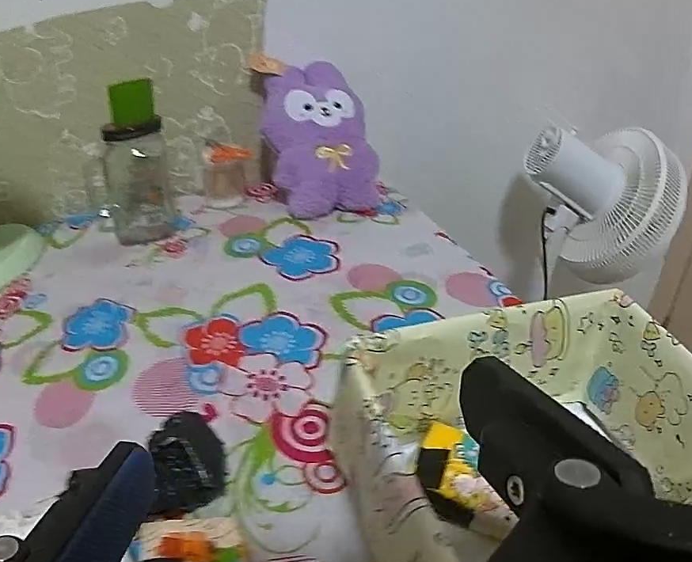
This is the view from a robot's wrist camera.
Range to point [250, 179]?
That's 69.2 centimetres.
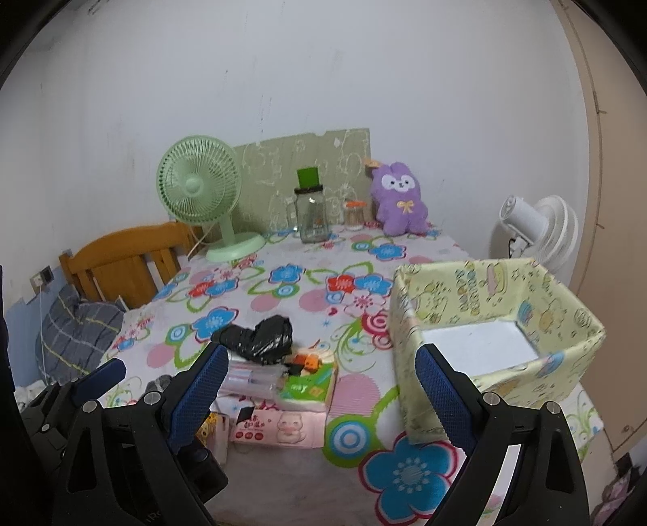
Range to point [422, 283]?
That's 25.4 centimetres.
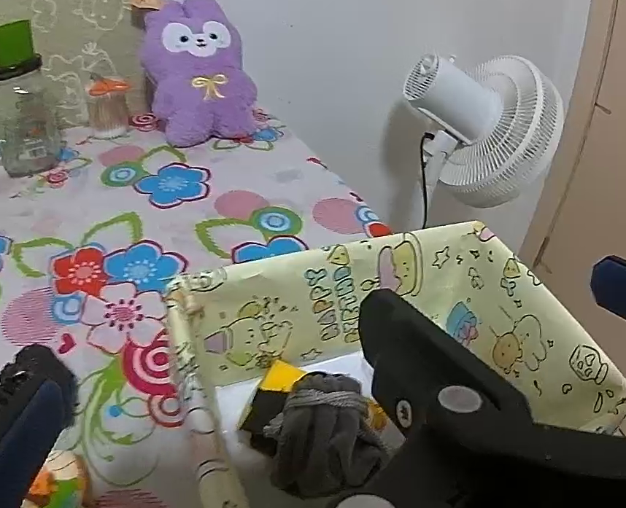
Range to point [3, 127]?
That's 41.0 centimetres.
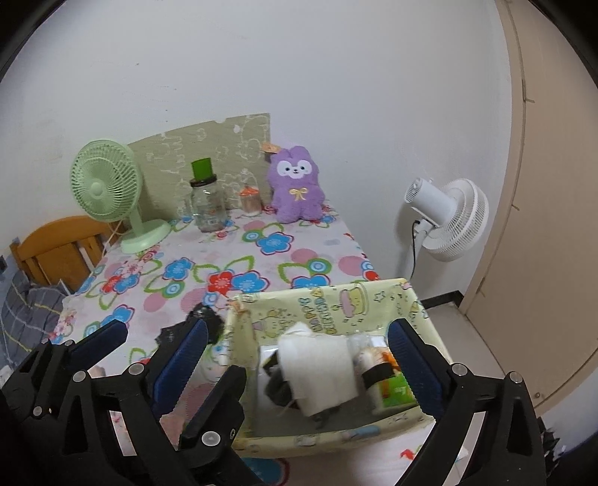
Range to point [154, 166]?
That's 57.1 centimetres.
